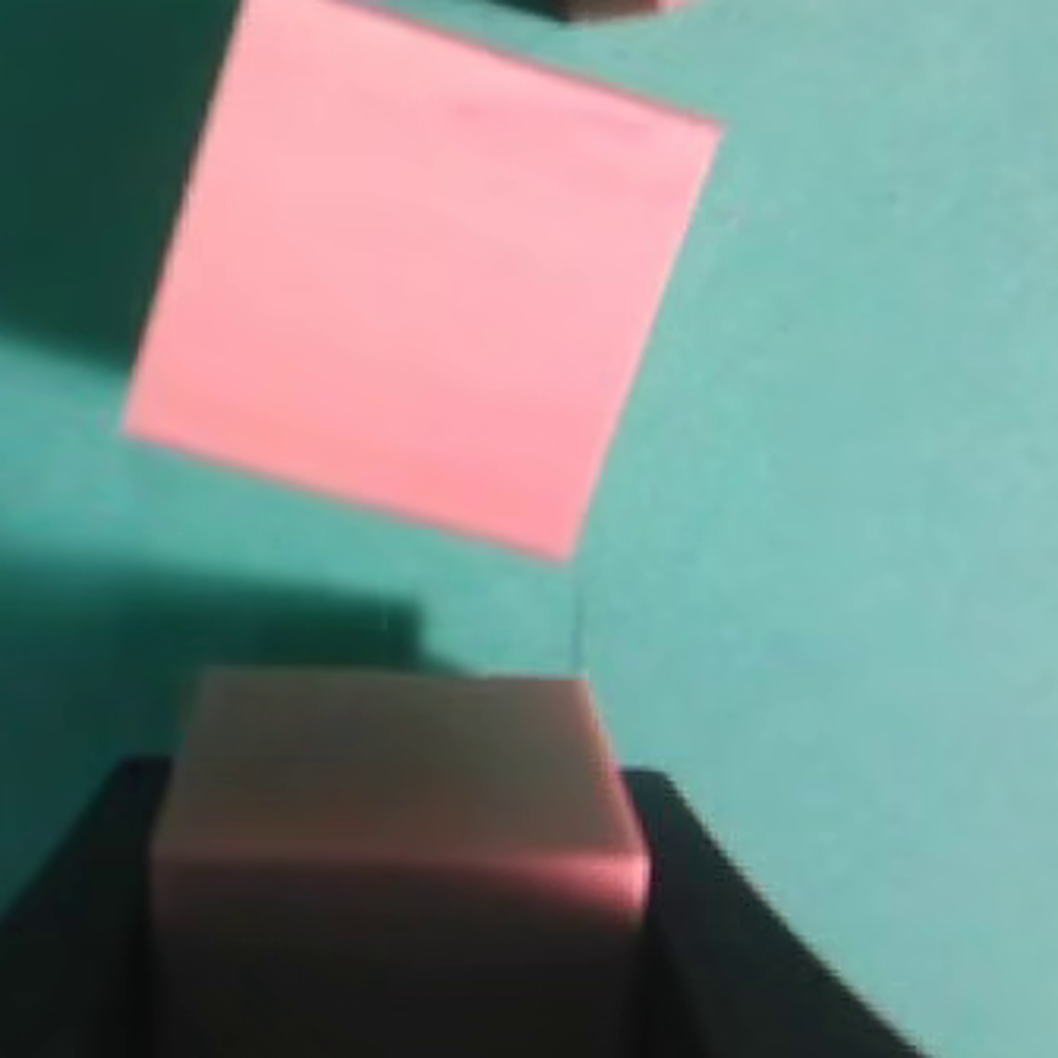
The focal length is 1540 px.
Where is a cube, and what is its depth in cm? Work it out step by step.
Location: (395, 810)
Edges: (152, 950), (637, 950)
Span in pixels = 637 - 152 = 485 px
Actual span ≈ 3.0 cm
Distance from the camera = focal length * actual span / span in pixels = 1540 * 3.0 / 485 = 9.5 cm
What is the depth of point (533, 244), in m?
0.096
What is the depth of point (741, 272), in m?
0.129
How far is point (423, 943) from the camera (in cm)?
9.4
